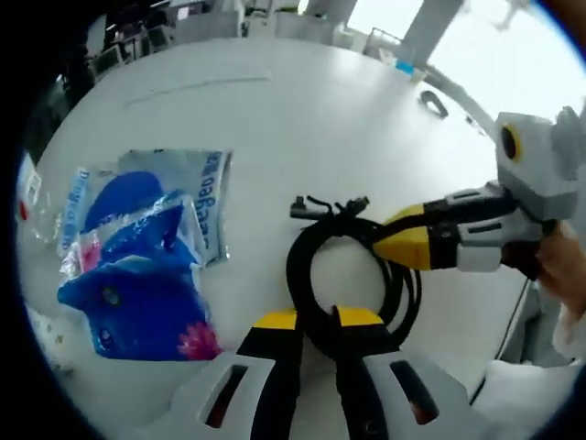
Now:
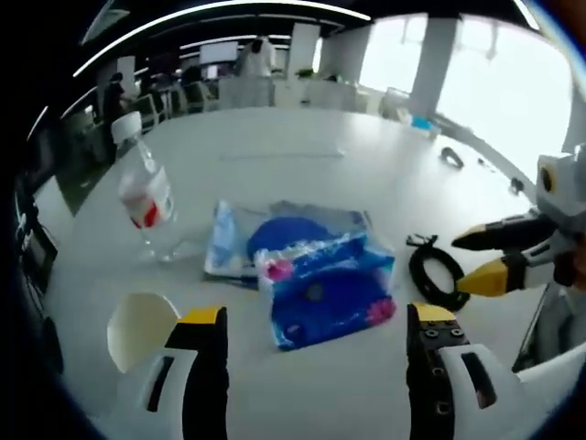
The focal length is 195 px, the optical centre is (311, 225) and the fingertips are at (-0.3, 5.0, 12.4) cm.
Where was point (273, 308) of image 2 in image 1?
[82, 308]
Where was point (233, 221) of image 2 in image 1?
[86, 188]
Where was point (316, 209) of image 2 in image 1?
[166, 155]
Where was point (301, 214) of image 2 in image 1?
[145, 167]
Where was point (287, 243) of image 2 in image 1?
[102, 218]
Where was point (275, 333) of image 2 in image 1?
[91, 336]
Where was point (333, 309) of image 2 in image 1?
[140, 325]
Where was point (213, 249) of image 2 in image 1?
[64, 229]
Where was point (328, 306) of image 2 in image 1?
[133, 320]
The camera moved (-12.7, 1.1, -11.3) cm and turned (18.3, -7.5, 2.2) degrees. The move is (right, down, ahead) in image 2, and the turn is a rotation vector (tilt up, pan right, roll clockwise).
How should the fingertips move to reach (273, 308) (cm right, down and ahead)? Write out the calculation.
Same point in image 1: (82, 308)
Lens distortion: too large to triangulate
Depth by eye ≈ 16.4 cm
Right of the camera ≈ -3.4 cm
Down from the camera ≈ 7.6 cm
Offset = (right, down, depth) - fingertips = (-3.4, 7.6, 16.4) - (-0.3, 5.0, 12.4) = (-3.1, 2.6, 4.0) cm
Would the fingertips close on that exact spot? no
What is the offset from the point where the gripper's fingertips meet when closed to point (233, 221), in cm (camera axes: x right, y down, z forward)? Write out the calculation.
Same point in image 1: (86, 188)
Lens distortion: too large to triangulate
Depth by eye ≈ 24.1 cm
Right of the camera ≈ -10.1 cm
Down from the camera ≈ -0.5 cm
Offset = (right, down, depth) - fingertips = (-10.1, -0.5, 24.1) - (-0.3, 5.0, 12.4) = (-9.8, -5.5, 11.7) cm
Would the fingertips close on that exact spot? no
